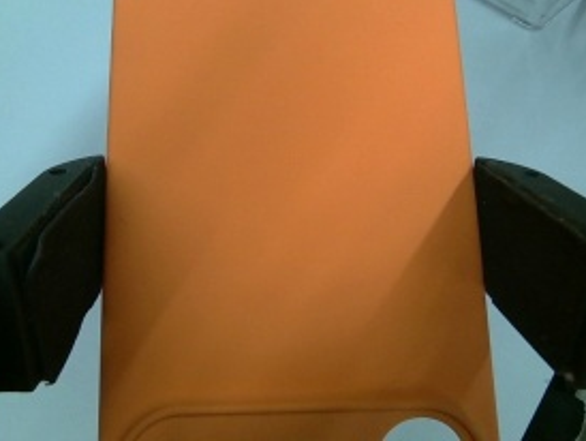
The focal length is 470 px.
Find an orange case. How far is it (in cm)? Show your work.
Pixel: (294, 296)
Endpoints: (110, 184), (471, 184)
Span in pixels = 471 - 110 = 361 px
Actual span ≈ 6.8 cm
Distance from the camera = focal length · actual span / span in pixels = 470 · 6.8 / 361 = 8.9 cm
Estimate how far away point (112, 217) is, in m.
0.086
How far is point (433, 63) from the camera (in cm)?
9.1
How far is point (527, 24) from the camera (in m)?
0.265
